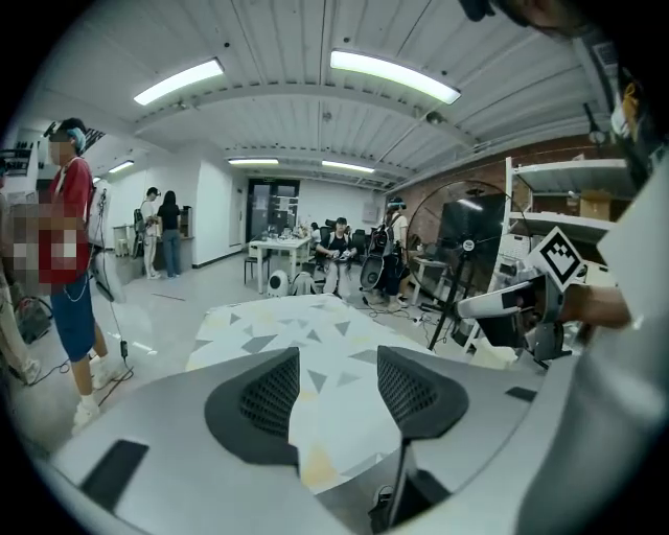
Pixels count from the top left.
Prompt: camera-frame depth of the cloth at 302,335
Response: Approx. 50 centimetres.

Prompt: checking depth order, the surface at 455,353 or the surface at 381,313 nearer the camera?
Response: The surface at 455,353.

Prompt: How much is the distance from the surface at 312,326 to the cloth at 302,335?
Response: Approx. 7 centimetres.

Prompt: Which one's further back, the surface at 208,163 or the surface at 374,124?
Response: The surface at 208,163.

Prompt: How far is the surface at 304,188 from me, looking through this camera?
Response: Approx. 442 centimetres.

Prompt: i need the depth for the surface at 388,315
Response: Approx. 199 centimetres.

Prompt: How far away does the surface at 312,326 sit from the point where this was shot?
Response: Approx. 56 centimetres.

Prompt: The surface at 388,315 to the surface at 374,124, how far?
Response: Approx. 293 centimetres.

